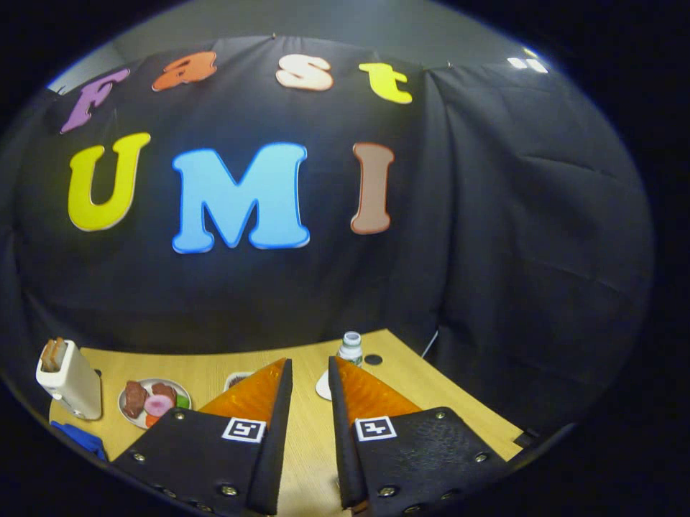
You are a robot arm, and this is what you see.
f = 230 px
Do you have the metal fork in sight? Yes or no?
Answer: No
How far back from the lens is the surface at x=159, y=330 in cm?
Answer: 46.5
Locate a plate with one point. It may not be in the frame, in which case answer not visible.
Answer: x=323, y=388
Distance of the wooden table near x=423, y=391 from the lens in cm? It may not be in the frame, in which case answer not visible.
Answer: 52.3
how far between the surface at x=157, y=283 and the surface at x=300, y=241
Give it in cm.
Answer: 40.4
